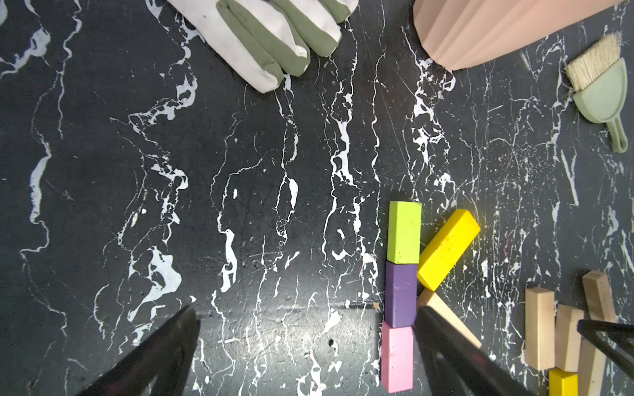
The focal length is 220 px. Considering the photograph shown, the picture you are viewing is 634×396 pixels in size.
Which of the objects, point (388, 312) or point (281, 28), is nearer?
point (281, 28)

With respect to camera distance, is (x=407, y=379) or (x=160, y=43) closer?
(x=160, y=43)

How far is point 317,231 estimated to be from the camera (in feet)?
0.733

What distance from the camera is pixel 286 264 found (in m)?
0.215

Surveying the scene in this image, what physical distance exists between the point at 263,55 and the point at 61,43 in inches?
6.20

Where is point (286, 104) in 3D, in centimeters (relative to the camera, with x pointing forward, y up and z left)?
(21.8, 8.2, 2.3)

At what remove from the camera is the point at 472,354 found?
67 millimetres

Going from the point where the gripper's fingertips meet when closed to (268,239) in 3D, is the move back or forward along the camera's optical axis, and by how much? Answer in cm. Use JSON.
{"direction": "forward", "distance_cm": 11.6}

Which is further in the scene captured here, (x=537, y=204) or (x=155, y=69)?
(x=537, y=204)

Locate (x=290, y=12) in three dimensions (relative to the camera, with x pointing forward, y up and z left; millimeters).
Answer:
(209, 161, 19)

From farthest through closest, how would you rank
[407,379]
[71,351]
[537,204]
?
[537,204], [407,379], [71,351]

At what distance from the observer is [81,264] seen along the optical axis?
0.175 metres

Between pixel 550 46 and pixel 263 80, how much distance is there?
40.8cm

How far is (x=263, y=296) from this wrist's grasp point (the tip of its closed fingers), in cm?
12.8

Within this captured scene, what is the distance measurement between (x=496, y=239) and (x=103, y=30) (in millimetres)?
456

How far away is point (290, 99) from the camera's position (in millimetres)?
219

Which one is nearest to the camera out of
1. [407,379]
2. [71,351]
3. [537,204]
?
[71,351]

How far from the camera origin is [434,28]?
229 millimetres

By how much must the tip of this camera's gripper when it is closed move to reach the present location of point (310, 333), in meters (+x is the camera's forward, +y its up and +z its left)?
(0.124, -0.079, 0.000)

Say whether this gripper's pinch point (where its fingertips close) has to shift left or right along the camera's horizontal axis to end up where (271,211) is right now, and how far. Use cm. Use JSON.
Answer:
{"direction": "left", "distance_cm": 3.7}

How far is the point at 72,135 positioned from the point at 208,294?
16.2cm

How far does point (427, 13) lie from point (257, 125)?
208 millimetres

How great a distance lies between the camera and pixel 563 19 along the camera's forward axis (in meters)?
0.170

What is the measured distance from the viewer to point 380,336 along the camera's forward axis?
238 millimetres

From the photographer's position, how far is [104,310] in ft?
0.585

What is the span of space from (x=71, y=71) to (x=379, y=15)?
292 mm

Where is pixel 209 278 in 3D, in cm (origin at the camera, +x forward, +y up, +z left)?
(19.8, -7.1, 9.0)
